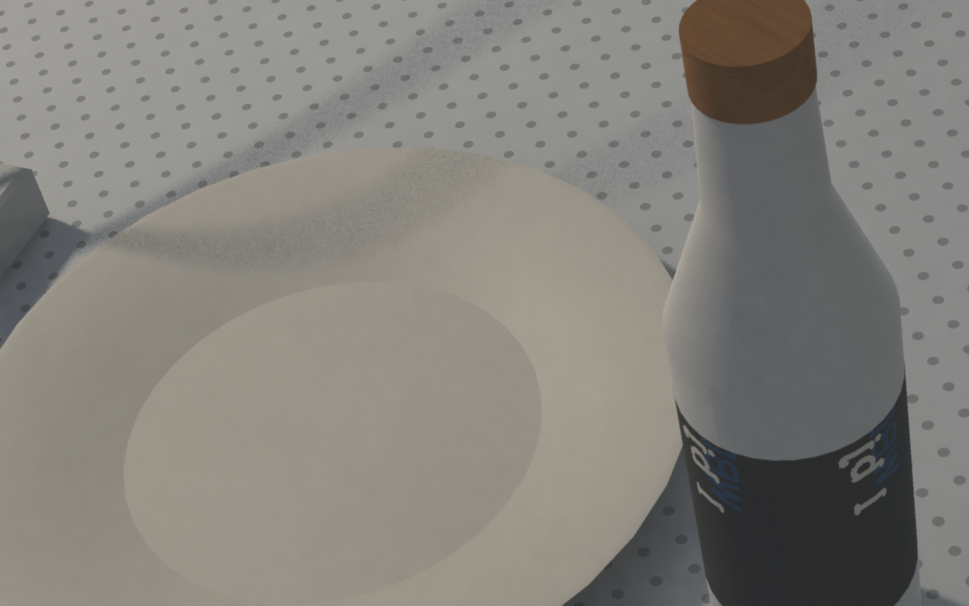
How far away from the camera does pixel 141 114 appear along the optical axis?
91.9 centimetres

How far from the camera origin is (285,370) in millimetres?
799

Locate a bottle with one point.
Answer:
[784, 337]

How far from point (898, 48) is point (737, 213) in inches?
13.41

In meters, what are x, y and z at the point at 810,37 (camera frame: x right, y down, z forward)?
(0.073, -0.059, 0.523)

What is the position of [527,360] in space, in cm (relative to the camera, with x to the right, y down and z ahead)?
(1.4, 1.9, 78.2)

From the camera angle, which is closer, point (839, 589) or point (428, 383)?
point (839, 589)

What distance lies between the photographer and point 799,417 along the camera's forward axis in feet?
1.886

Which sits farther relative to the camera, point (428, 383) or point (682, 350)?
point (428, 383)

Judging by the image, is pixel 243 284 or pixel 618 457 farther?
pixel 243 284

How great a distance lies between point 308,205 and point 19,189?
11.1 centimetres

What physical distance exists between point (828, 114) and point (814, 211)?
304 millimetres

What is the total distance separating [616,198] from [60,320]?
0.661ft

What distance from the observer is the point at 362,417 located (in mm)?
777

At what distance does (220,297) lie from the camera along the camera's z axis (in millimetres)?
826

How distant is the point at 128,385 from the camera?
2.636 ft

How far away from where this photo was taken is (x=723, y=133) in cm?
53.4

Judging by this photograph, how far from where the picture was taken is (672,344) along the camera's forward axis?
1.924ft
